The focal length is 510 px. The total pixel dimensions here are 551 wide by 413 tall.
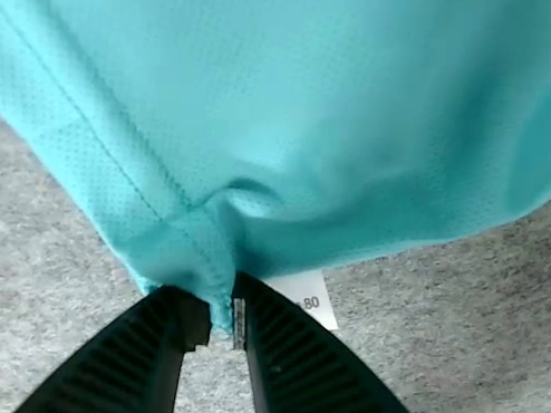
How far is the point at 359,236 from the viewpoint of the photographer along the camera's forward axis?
13.4cm

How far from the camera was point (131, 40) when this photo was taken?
0.311 feet

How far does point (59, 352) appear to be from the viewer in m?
0.16

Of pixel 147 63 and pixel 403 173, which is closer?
pixel 147 63

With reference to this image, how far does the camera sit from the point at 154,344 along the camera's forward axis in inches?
3.93

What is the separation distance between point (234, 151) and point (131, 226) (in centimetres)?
3.1

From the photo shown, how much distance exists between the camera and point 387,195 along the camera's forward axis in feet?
0.42

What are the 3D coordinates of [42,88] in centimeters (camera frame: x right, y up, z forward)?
(-4.6, 2.3, 9.7)

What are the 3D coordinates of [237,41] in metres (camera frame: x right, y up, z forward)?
(-0.007, 0.032, 0.098)

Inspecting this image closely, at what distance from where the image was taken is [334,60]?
10.3 centimetres

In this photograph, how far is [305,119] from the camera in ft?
0.36

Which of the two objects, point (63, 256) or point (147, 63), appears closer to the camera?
point (147, 63)

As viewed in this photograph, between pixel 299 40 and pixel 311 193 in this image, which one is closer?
pixel 299 40

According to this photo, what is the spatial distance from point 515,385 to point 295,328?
0.16 metres

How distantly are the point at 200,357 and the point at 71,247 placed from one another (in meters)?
0.07

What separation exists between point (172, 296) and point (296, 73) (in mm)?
57

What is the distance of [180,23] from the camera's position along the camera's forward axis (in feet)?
0.31

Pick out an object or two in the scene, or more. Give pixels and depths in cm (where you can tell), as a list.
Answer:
- shirt [283,87]: 10.5 cm
- small white label [306,298]
